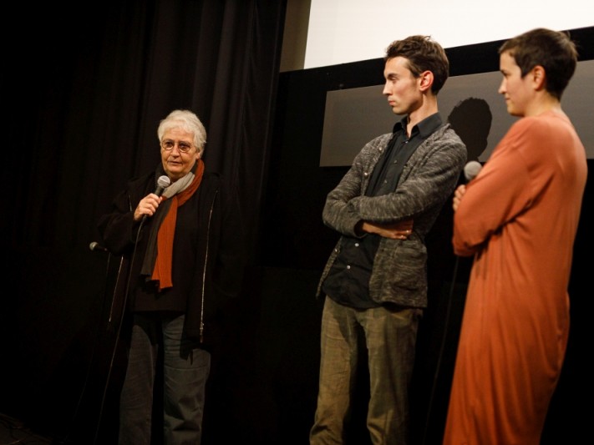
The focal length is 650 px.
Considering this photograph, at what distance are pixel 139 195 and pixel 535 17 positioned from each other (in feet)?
6.11

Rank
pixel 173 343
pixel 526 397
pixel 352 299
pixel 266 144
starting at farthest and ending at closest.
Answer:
pixel 266 144 > pixel 173 343 > pixel 352 299 > pixel 526 397

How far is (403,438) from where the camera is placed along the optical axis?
2240mm

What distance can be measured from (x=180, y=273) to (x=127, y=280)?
9.4 inches

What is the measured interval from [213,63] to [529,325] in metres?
2.51

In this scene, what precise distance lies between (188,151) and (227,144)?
0.65 m

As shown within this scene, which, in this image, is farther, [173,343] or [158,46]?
[158,46]

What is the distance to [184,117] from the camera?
291 centimetres

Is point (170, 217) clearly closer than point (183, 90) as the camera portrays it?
Yes

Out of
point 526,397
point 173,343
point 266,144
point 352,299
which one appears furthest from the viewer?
point 266,144

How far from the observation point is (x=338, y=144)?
10.5 feet

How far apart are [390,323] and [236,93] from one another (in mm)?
1776

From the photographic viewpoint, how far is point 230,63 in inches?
141

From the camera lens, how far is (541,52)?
6.31ft

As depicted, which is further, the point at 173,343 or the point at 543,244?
the point at 173,343

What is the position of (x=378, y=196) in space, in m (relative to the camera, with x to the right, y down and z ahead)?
(0.30, -0.09, 2.36)

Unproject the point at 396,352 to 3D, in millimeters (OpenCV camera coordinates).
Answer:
(348, 456, 2264)

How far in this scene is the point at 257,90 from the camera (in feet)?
11.4

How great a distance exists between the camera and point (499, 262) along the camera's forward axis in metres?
1.89

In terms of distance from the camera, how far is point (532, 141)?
1838 millimetres

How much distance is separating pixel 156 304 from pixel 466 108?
5.12 ft

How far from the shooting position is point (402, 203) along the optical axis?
2233 millimetres

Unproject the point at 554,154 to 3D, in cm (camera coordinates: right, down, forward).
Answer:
(73, -19, 184)
